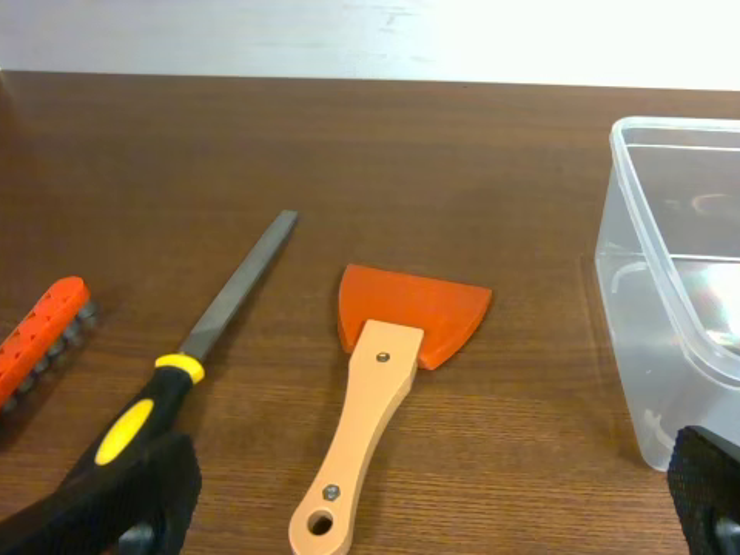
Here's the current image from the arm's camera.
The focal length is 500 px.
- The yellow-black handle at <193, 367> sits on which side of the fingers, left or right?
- left
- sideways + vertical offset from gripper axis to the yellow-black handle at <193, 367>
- 12.9 cm to the left, 8.6 cm down
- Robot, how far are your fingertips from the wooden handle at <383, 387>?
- around 16.3 cm
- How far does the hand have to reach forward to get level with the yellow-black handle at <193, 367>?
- around 14.5 cm
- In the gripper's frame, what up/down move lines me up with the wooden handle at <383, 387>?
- 9.0 cm down
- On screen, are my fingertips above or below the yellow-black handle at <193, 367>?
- below
